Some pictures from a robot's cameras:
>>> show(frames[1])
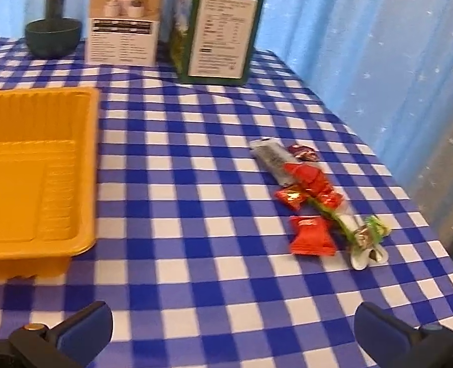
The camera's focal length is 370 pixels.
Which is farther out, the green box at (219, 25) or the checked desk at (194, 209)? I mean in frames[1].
the green box
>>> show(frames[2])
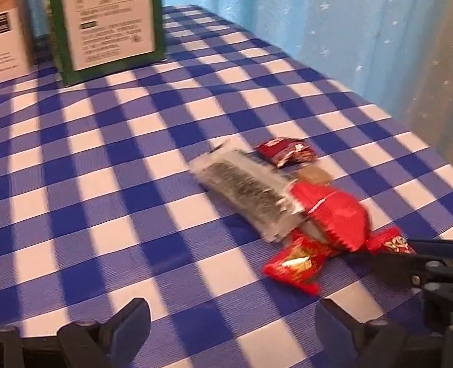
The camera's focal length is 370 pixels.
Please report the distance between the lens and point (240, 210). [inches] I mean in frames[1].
16.3 inches
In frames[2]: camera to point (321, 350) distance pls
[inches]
7.1 inches
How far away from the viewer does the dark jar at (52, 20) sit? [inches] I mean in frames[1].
25.0 inches
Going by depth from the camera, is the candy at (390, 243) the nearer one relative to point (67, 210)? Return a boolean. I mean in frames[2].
true
